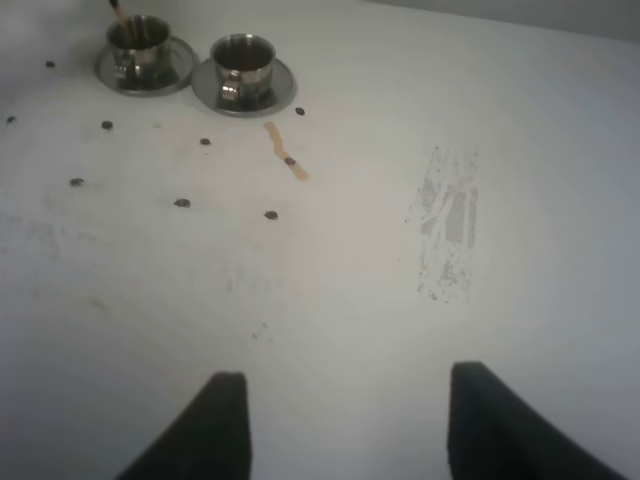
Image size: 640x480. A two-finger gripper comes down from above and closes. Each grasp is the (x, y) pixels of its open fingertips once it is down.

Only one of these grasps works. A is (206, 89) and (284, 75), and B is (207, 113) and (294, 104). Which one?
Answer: A

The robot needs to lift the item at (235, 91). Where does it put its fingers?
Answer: [[201, 83], [285, 76]]

